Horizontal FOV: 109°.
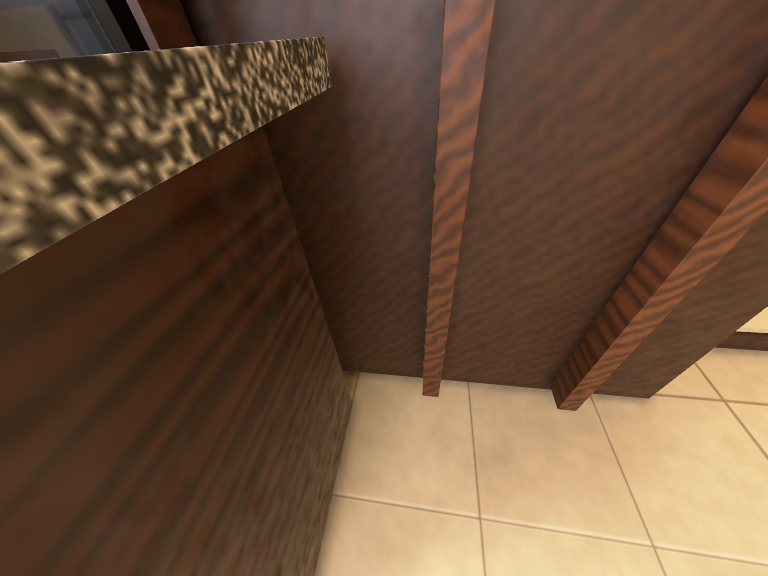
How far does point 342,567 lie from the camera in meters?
0.75

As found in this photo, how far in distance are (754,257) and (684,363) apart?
0.42 metres

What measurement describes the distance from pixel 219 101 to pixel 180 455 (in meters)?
0.36

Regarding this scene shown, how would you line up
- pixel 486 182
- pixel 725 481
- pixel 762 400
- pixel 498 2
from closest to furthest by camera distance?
pixel 498 2
pixel 486 182
pixel 725 481
pixel 762 400

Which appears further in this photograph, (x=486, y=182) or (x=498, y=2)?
(x=486, y=182)

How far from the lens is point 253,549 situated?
45.6 cm

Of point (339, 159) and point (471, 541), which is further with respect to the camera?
point (471, 541)

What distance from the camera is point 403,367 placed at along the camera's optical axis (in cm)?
110.4

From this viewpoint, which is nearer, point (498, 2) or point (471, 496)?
point (498, 2)

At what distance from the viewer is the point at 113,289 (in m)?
0.23

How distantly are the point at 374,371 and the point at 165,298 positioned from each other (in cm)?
95.8

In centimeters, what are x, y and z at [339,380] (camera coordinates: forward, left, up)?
(89.6, 14.5, -30.2)

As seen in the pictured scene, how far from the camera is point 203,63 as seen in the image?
0.636ft

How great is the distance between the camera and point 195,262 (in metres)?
0.32

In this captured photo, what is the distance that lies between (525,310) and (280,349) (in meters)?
0.67

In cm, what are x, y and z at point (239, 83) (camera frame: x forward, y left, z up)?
(23.1, 12.1, 17.2)

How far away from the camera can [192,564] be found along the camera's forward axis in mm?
331

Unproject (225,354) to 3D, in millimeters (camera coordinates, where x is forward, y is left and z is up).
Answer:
(370, 214, -90)

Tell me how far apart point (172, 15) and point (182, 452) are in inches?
24.47

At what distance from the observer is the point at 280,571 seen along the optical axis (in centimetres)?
55.3

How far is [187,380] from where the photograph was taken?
312 mm

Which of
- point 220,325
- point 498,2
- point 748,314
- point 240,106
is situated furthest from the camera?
point 748,314

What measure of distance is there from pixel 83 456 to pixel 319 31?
1.991 ft
